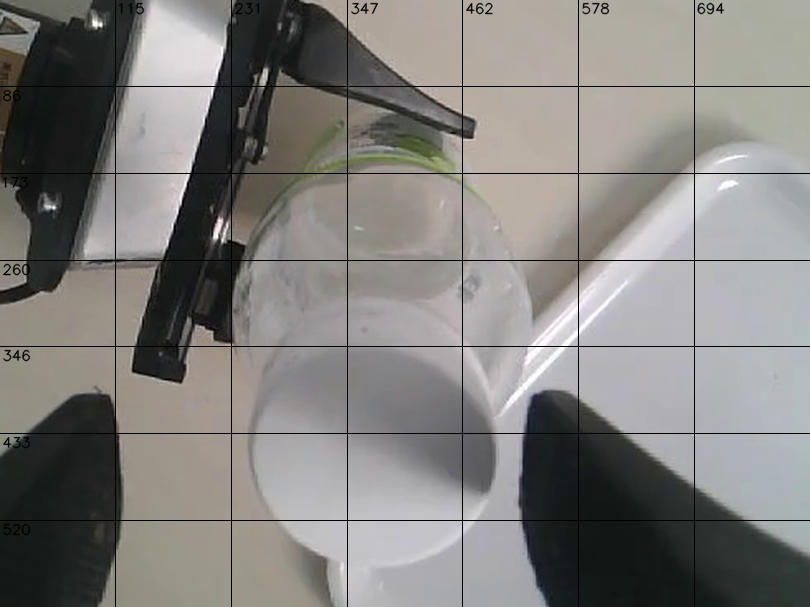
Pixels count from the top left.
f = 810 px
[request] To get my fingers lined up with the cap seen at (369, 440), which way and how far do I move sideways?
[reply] 0.3 in right.
